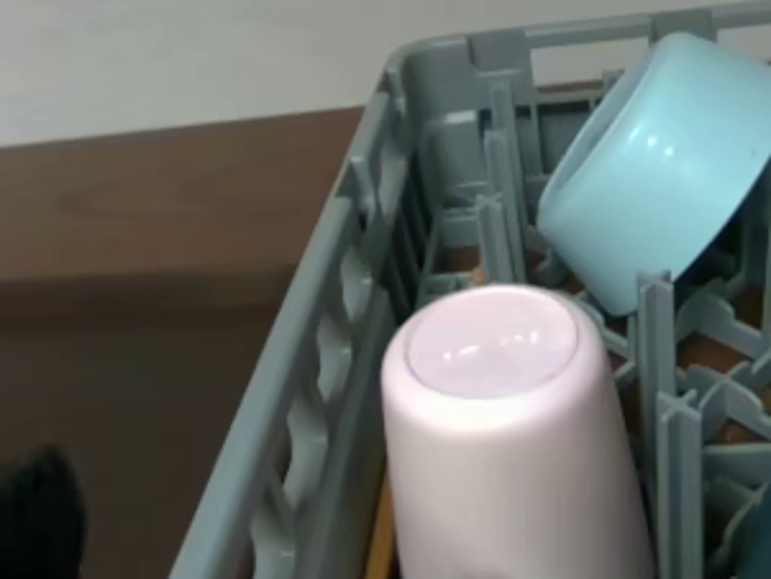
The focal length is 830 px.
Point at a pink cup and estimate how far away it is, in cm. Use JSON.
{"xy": [521, 529], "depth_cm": 19.7}
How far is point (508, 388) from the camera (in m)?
0.194
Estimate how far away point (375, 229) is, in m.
0.331
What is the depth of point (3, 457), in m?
0.351
